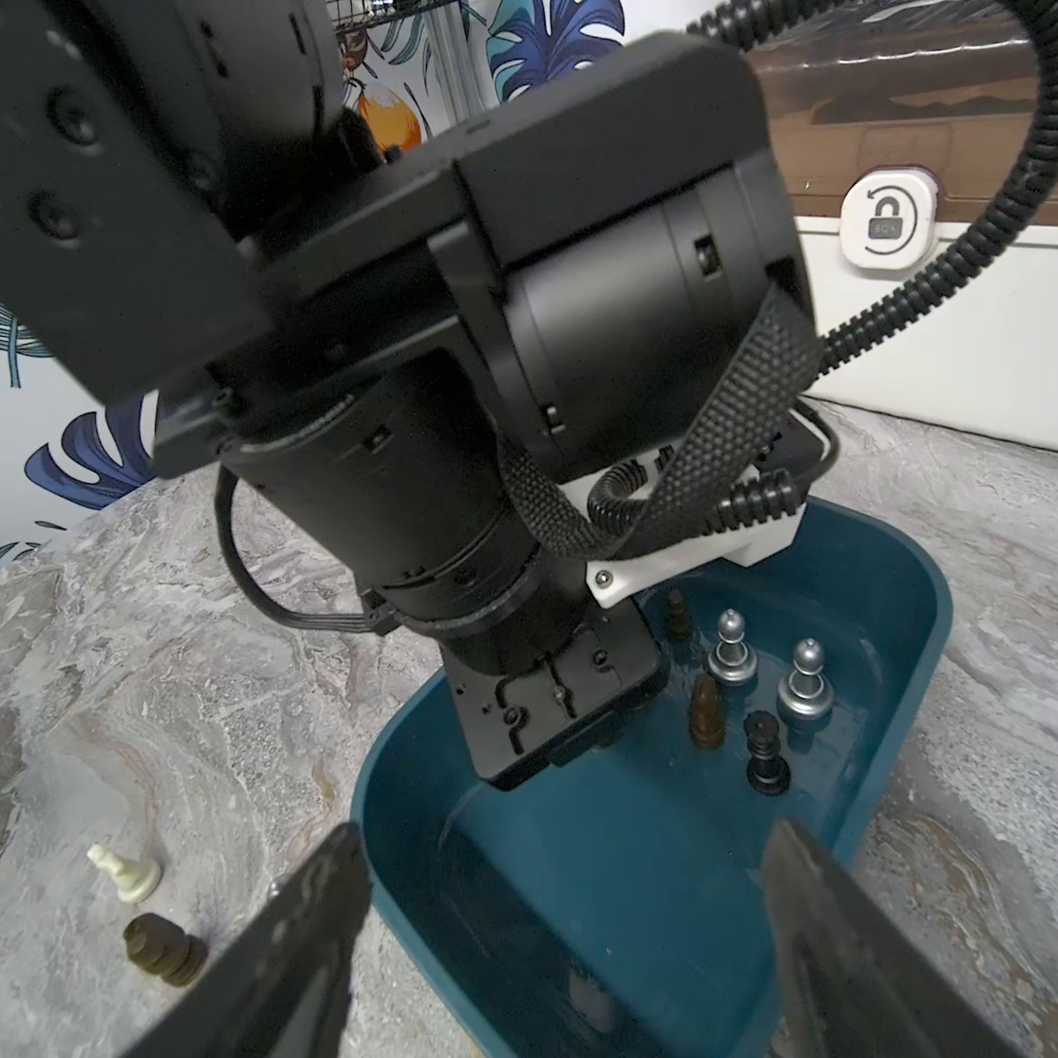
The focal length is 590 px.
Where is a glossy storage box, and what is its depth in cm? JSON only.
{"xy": [570, 897], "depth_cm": 24.4}
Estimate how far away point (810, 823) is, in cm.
24.7
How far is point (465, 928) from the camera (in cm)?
24.1
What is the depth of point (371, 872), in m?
0.08
